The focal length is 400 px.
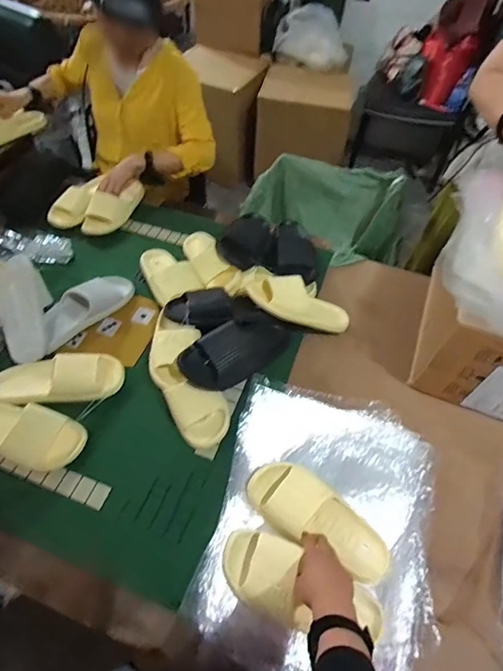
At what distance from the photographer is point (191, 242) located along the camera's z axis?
1.04 metres

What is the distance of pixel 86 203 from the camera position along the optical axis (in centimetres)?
107.8

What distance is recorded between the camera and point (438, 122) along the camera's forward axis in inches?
76.65

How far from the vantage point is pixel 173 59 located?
101.8 cm

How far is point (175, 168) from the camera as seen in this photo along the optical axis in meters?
1.11

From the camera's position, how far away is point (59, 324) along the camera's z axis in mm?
865

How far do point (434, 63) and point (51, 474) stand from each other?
2.20 meters

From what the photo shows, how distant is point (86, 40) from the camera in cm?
110.0

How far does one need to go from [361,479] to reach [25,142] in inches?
49.69

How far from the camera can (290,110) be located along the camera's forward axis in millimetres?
1783

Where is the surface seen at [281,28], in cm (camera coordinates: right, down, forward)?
(13.4, -136.9, 179.8)

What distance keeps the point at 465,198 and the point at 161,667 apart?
95.7 centimetres

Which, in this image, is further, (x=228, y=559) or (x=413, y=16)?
(x=413, y=16)

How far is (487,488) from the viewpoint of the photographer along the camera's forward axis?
0.74 meters

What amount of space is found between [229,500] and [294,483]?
11.5 centimetres

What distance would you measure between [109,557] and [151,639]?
135mm

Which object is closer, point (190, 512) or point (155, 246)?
point (190, 512)

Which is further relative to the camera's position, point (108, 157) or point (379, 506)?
point (108, 157)

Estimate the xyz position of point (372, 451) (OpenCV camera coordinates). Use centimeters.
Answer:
(22.4, 21.4, 74.7)

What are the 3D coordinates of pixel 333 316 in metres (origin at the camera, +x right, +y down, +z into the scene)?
(0.179, -0.042, 0.876)

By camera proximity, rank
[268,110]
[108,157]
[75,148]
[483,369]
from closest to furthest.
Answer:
[483,369], [108,157], [75,148], [268,110]

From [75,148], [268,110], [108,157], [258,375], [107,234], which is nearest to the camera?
[258,375]

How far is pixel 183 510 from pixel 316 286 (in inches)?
22.35
